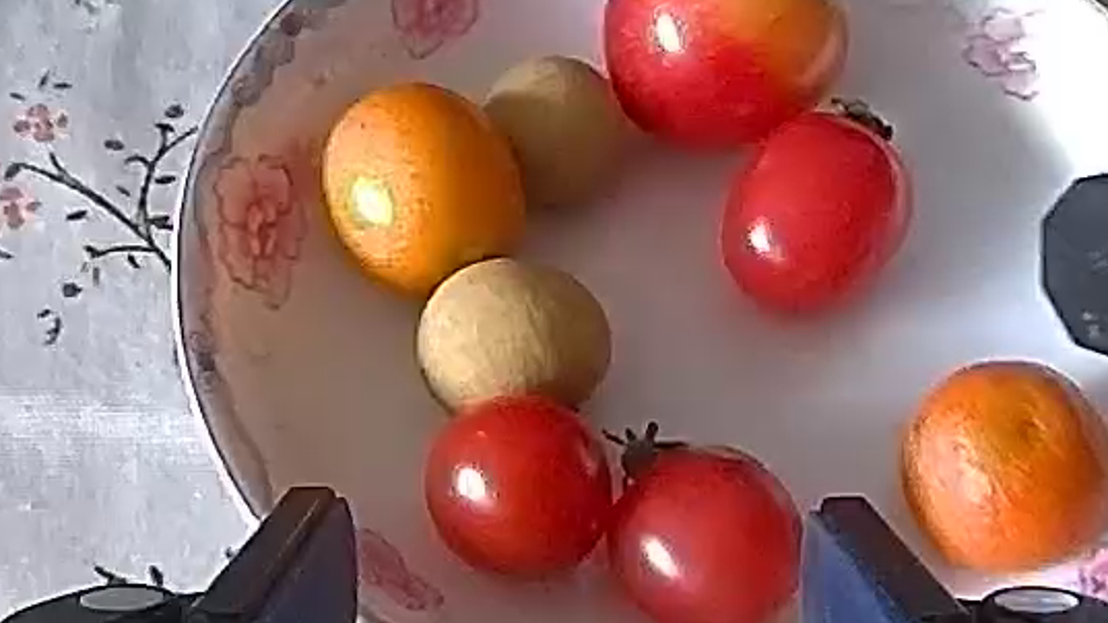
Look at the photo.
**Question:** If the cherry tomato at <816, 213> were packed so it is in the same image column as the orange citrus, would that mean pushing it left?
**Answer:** yes

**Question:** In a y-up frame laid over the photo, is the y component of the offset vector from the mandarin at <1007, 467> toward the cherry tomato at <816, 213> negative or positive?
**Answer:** positive

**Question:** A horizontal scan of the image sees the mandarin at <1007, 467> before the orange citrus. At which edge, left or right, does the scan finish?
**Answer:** left

